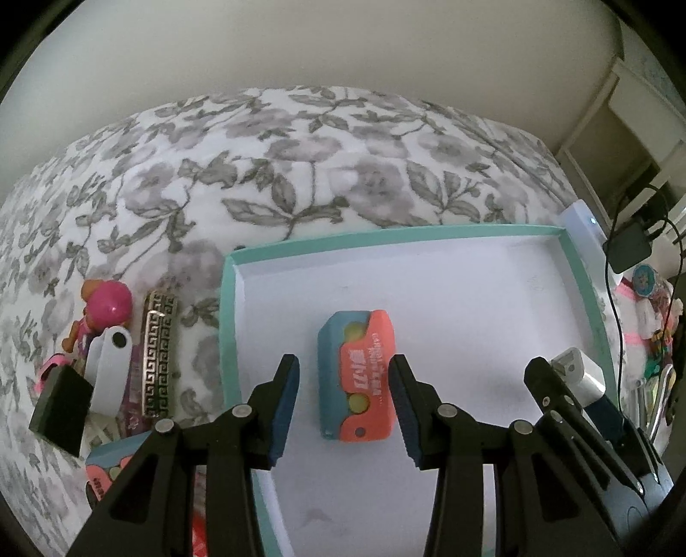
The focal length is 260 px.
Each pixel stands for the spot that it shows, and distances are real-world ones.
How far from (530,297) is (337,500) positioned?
21.1 cm

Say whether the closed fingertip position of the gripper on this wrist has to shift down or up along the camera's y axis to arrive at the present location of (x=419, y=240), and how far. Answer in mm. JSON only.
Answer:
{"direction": "up", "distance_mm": 71}

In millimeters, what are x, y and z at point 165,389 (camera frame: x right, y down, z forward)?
(-107, 58, 127)

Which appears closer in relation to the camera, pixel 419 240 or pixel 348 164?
pixel 419 240

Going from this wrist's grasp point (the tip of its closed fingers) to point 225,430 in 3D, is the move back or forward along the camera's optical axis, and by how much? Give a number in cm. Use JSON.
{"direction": "back", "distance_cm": 6.6}

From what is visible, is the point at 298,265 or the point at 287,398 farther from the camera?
the point at 298,265

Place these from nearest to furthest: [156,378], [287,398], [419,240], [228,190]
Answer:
[287,398] < [156,378] < [419,240] < [228,190]

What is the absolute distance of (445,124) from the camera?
26.7 centimetres

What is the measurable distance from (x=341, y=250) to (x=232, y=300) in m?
0.073

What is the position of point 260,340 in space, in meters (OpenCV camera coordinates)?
(-0.049, 0.028, 0.152)

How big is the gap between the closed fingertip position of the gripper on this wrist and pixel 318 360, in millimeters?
16

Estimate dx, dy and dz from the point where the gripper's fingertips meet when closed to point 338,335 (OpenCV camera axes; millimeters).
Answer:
(-2, -13, 7)

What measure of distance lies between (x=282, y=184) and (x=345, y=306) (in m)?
0.110

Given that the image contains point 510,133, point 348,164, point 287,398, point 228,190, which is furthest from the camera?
point 510,133

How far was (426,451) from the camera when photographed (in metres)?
0.063

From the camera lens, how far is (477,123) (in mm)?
288

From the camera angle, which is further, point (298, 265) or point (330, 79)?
point (330, 79)

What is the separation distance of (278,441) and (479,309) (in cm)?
16.0

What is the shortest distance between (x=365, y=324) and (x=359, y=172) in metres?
0.136

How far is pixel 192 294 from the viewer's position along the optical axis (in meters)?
0.161

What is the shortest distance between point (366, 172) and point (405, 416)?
7.47 inches

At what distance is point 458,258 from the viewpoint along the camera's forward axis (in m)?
0.185

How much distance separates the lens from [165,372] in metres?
0.130

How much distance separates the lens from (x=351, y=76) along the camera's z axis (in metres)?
0.296

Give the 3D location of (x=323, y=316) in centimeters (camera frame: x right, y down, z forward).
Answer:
(-1.1, 1.4, 16.1)

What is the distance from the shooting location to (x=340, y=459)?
131 millimetres

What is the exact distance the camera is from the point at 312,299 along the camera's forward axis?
16.5 cm
